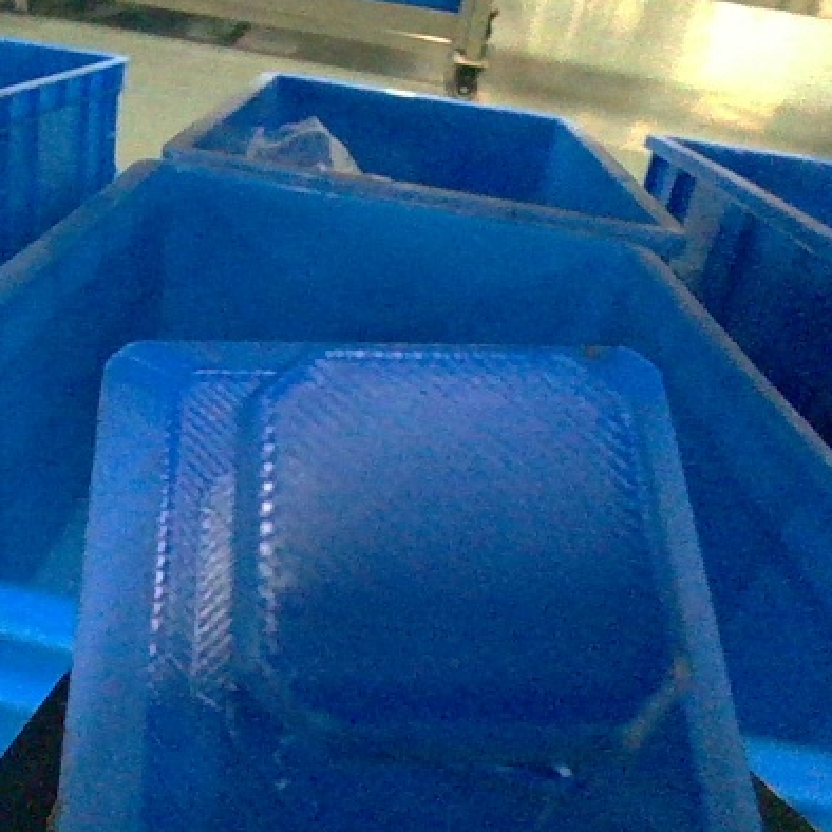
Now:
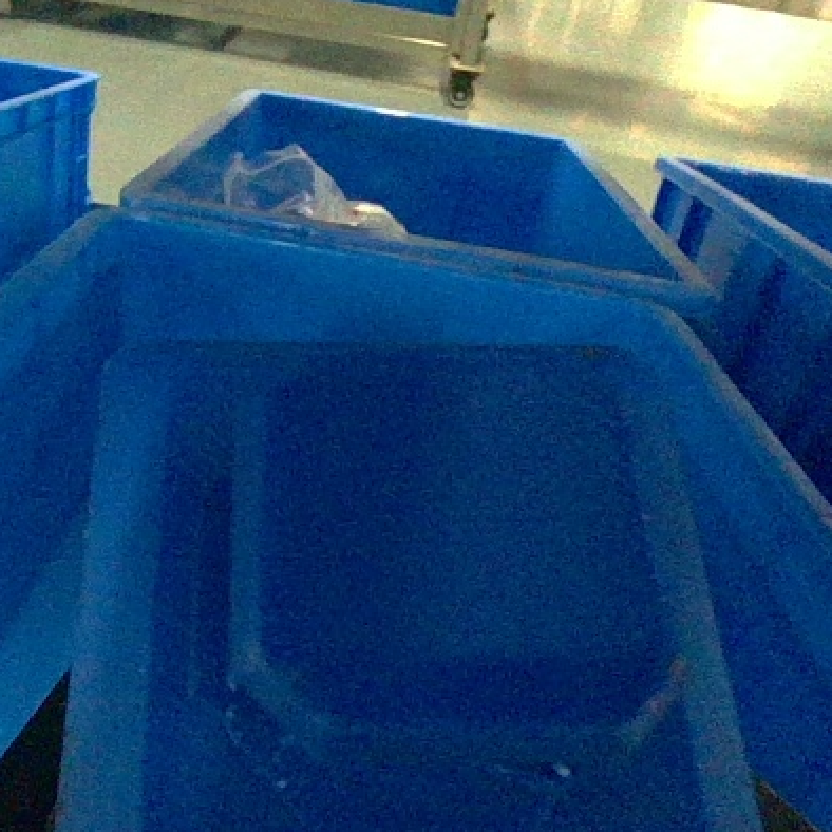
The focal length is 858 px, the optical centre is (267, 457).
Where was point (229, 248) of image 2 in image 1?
[260, 194]
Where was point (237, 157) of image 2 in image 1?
[258, 131]
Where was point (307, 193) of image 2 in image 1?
[323, 164]
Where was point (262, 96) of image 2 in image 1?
[279, 77]
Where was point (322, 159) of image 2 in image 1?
[337, 132]
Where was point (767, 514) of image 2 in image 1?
[718, 393]
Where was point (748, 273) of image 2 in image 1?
[727, 233]
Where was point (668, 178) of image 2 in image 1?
[657, 154]
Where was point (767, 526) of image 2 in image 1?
[718, 403]
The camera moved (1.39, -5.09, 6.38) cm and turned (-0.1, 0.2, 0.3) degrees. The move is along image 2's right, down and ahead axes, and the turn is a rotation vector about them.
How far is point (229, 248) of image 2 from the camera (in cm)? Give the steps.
Same point in image 1: (260, 194)
Lens distortion: small
Corrected for the turn = (260, 194) rotated by (0.1, -0.2, -0.3) degrees = (256, 192)
Shift in y = 192 − 248 = -56 px
Pixels from centre = 192 − 457 = -265 px
Depth = (focal length × move down − pixels from centre × move ahead) / shift = (858 × (-5.09) − (-265) × 6.38) / (-56) = (-4367.22 − (-1690.7)) / (-56) = -2676.52 / (-56) = 47.8 cm
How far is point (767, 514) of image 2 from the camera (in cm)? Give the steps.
Same point in image 1: (718, 393)
Lens distortion: small
Corrected for the turn = (718, 393) rotated by (0.1, -0.2, -0.3) degrees = (714, 389)
Shift in y = 389 − 514 = -125 px
Pixels from centre = 389 − 457 = -68 px
Depth = (focal length × move down − pixels from centre × move ahead) / shift = (858 × (-5.09) − (-68) × 6.38) / (-125) = (-4367.22 − (-433.84)) / (-125) = -3933.38 / (-125) = 31.5 cm
